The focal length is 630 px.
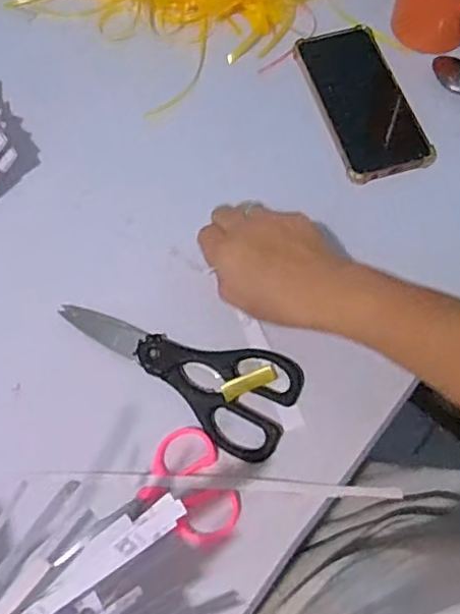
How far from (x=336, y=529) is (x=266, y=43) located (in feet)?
1.492

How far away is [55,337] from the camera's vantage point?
0.498 metres

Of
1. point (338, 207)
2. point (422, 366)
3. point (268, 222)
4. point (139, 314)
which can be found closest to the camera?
point (422, 366)

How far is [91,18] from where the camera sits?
2.027 feet

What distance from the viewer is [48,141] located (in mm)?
569

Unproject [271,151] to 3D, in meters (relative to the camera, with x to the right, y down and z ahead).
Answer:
(0.039, -0.148, 0.581)

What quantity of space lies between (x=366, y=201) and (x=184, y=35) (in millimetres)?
250

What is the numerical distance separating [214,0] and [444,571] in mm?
531

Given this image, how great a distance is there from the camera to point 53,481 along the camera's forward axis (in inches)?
18.21

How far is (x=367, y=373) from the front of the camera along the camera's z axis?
469 mm

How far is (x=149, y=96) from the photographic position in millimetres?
593

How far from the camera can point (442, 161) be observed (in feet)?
1.759

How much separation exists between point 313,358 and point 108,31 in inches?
15.48

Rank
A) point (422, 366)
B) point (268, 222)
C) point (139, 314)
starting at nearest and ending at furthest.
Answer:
point (422, 366), point (268, 222), point (139, 314)

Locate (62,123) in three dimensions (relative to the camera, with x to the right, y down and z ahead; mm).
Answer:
(-158, -173, 578)

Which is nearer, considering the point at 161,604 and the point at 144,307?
the point at 161,604

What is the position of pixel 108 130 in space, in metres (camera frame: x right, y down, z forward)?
(-0.116, -0.167, 0.581)

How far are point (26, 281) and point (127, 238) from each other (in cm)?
8.8

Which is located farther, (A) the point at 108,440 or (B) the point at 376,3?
(B) the point at 376,3

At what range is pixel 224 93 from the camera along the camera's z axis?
59.3cm

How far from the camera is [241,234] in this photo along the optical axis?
446 mm

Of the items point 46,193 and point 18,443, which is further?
point 46,193

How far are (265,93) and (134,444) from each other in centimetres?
34.1
